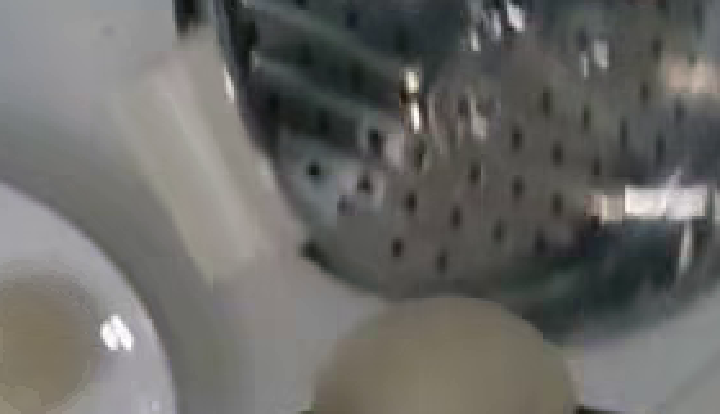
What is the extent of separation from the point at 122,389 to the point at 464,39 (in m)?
0.28

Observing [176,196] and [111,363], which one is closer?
[176,196]

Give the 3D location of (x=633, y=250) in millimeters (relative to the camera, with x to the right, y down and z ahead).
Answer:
(134, 21, 404)

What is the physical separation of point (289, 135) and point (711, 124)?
221mm

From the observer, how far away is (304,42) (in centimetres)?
38.0

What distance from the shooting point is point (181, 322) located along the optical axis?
1.708 feet

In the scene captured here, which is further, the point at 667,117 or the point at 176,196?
the point at 667,117

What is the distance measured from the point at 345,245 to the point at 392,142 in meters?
0.05

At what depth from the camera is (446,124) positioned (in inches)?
15.97

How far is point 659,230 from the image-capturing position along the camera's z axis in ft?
1.33

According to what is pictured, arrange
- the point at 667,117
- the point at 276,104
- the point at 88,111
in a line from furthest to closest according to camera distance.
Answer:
the point at 88,111
the point at 667,117
the point at 276,104

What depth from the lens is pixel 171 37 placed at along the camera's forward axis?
50.4 centimetres

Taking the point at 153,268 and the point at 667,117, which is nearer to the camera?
the point at 667,117

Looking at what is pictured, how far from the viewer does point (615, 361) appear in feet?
2.06

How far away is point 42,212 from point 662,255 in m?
0.32

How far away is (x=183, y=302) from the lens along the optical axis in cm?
52.0

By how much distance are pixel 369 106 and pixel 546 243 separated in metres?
0.12

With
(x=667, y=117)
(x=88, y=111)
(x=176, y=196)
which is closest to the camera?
(x=176, y=196)

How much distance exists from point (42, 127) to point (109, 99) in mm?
39

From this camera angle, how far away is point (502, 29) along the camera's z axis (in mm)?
409

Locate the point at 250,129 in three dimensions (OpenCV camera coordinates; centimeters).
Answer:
(-4.0, -2.8, 32.2)

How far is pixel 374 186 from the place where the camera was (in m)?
0.40

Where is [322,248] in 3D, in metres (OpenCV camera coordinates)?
(-0.016, 0.019, 0.389)
